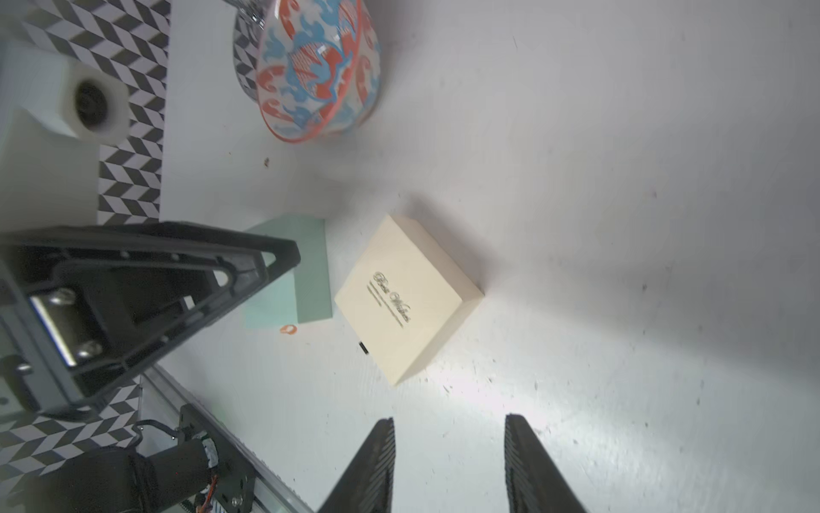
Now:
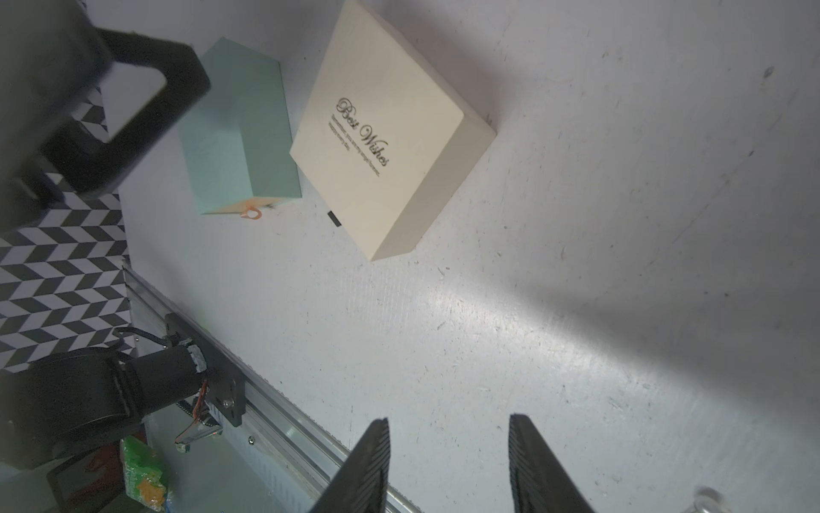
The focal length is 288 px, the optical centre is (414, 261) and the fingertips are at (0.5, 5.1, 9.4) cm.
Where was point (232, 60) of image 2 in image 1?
[292, 225]
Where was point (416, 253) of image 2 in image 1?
[426, 372]
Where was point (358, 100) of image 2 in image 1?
[390, 275]
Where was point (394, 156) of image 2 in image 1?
[414, 318]
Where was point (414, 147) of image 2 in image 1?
[429, 313]
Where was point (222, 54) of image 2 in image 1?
[285, 222]
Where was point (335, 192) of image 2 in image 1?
[367, 332]
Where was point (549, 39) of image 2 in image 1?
[516, 243]
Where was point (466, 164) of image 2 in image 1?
[464, 317]
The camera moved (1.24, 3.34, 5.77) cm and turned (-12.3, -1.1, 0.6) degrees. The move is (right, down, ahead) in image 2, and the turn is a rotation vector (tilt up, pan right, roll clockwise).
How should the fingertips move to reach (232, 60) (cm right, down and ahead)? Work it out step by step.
Same point in image 1: (292, 225)
Lens distortion: small, but non-square pixels can throw off triangulation
Depth by eye ~ 17.9 cm
Right of the camera ~ -11.4 cm
Down from the camera ~ -11.7 cm
From the fingertips = (right, down, depth) - fingertips = (-11.4, -11.7, 17.9) - (0.5, 5.1, 9.4) = (-11.9, -16.8, 8.5) cm
Would the fingertips close on that exact spot? no
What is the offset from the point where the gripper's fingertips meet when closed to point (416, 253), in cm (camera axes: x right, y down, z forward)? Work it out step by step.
Same point in image 1: (426, 372)
Lens distortion: small, but non-square pixels can throw off triangulation
Depth by eye ~ 16.4 cm
Right of the camera = (x - centre x) * depth / focal length = (416 - 414) * 16.4 / 288 = 0.1 cm
Down from the camera = (y - centre y) * depth / focal length = (253 - 261) * 16.4 / 288 = -0.5 cm
From the fingertips = (right, down, depth) - fingertips = (0.1, -0.5, 16.4) - (0.5, 5.1, 9.4) = (-0.4, -5.6, 7.0) cm
Would the fingertips close on that exact spot? no
